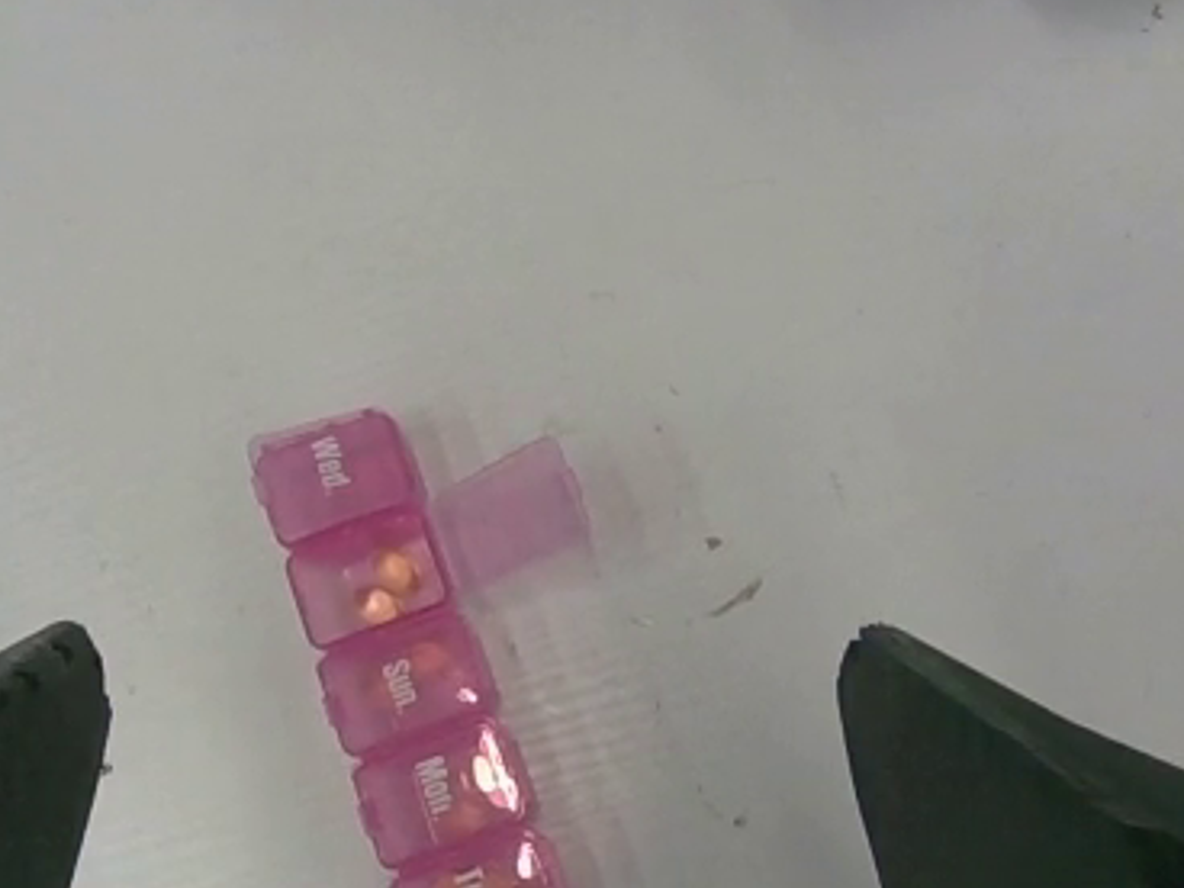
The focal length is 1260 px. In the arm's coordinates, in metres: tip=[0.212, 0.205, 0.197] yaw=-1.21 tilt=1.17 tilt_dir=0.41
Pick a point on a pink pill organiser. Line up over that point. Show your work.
Pink pill organiser: pixel (387, 561)
Spot straight below the gripper: (553, 771)
Offset right in the picture ≈ -0.041 m
Offset up in the picture ≈ 0.051 m
Picture right, in the arm's axes = (cos(yaw), sin(yaw)) = (cos(-1.21), sin(-1.21)) = (0.353, -0.936)
Picture up, in the arm's axes = (-sin(yaw), cos(yaw)) = (0.936, 0.353)
Move = offset right × picture right + offset up × picture up = -0.041 × (0.353, -0.936) + 0.051 × (0.936, 0.353) = (0.033, 0.056) m
Goal = tip + move = (0.212, 0.205) + (0.033, 0.056) = (0.245, 0.261) m
Distance to move = √(0.033² + 0.056²) = 0.065 m
Lined up before the move (within 0.02 m)? 0.065 ≥ 0.02, so no
